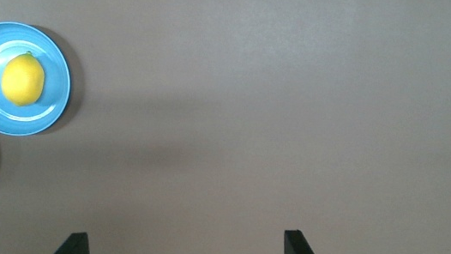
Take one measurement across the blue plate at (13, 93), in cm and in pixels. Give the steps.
True span ~ 19.8 cm
Edge pixels: (13, 22), (13, 135)
Span in pixels = 135 - 22 = 113 px
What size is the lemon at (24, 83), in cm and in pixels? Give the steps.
True span ~ 7.7 cm
Edge pixels: (12, 59), (33, 102)
Span in pixels = sqrt((33 - 12)**2 + (102 - 59)**2) = 48 px
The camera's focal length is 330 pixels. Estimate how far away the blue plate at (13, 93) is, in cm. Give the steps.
Depth = focal length * true span / span in pixels = 330 * 19.8 / 113 = 57.8 cm
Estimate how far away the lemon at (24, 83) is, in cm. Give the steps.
Depth = focal length * true span / span in pixels = 330 * 7.7 / 48 = 52.9 cm
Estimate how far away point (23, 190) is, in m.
0.636
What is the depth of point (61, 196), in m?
0.636
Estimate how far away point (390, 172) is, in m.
0.612
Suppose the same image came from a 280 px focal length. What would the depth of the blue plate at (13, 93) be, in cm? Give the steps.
Depth = focal length * true span / span in pixels = 280 * 19.8 / 113 = 49.1 cm
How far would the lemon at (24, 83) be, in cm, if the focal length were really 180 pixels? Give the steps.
Depth = focal length * true span / span in pixels = 180 * 7.7 / 48 = 28.9 cm
